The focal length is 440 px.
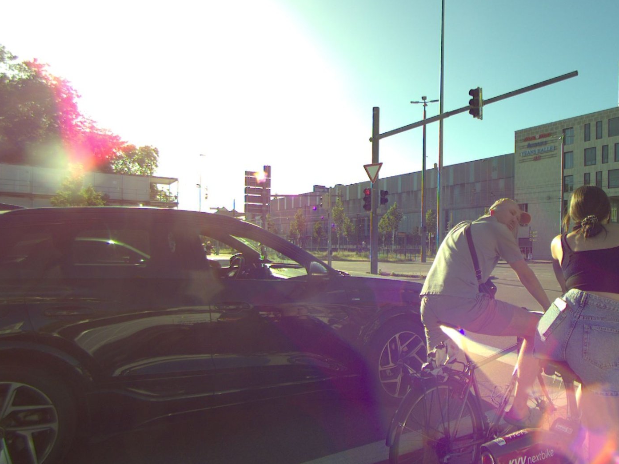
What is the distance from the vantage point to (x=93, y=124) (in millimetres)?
53921

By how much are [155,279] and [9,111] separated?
180 ft

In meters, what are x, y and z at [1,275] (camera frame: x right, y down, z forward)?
(-1.72, 0.24, 2.65)

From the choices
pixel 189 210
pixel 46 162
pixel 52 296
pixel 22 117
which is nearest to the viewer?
pixel 52 296

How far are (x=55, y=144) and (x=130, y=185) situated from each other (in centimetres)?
1219

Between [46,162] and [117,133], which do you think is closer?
[46,162]

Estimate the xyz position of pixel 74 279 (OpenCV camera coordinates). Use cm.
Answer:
(-151, 30, 302)

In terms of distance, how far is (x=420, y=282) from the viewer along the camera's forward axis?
2.57m

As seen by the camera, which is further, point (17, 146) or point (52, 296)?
point (17, 146)

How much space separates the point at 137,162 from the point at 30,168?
73.1ft

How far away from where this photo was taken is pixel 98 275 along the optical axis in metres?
2.85

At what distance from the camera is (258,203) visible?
33.6 metres

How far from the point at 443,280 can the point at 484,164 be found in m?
81.0

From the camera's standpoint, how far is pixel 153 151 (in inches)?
2745

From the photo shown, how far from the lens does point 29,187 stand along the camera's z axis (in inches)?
1688

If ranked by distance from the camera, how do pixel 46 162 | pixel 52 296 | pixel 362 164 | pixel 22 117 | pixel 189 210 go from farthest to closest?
pixel 22 117, pixel 46 162, pixel 362 164, pixel 189 210, pixel 52 296

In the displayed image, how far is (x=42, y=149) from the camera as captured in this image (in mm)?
56649

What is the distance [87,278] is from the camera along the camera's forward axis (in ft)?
9.81

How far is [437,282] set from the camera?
2447 mm

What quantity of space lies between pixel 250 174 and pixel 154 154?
3876cm

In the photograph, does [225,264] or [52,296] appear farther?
[225,264]

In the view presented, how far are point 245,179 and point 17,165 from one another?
23.9 meters

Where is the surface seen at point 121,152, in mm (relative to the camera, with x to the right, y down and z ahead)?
(-30296, -12320, 74840)
